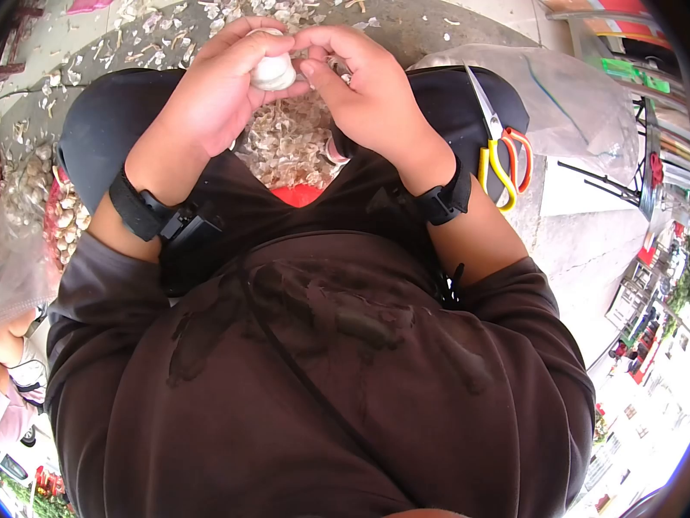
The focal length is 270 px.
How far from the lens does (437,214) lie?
23.1cm

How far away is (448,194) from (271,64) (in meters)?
0.179

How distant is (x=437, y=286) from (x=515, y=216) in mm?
916

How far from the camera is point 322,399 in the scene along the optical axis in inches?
5.42

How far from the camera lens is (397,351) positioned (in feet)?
0.536

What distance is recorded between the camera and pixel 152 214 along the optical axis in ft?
0.519

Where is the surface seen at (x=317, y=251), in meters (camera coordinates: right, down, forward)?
(-0.026, -0.007, 0.252)

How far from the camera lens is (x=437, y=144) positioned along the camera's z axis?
19.8 cm

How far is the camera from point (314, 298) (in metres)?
0.191

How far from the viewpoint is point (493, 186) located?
10.77 inches

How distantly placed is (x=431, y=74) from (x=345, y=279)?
0.836 feet

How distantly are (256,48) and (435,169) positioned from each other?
0.545 ft

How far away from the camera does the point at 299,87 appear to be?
197 mm

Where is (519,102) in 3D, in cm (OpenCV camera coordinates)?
(22.1, -19.2, 23.4)

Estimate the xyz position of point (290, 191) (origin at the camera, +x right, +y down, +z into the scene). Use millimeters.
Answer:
(-132, -167, 632)

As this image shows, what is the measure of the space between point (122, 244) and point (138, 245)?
15mm

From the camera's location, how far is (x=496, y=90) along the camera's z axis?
0.219m

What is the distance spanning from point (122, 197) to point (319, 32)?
0.624 ft
